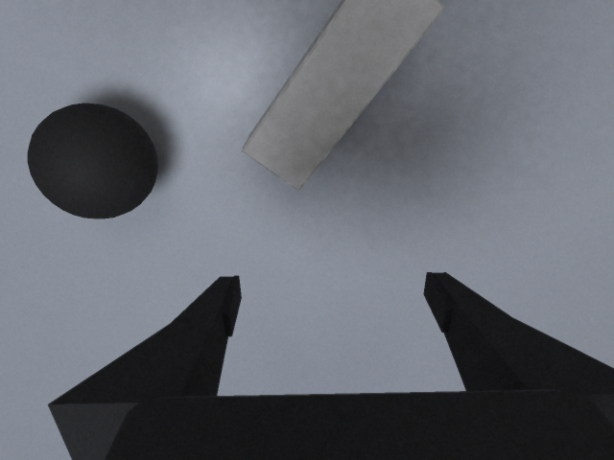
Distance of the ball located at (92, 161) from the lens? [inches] 7.7
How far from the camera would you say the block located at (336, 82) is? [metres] 0.201
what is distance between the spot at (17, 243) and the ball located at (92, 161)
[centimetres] 15.0
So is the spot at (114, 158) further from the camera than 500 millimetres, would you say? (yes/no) No
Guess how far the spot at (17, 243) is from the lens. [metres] 0.289
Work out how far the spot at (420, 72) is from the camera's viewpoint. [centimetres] 23.7
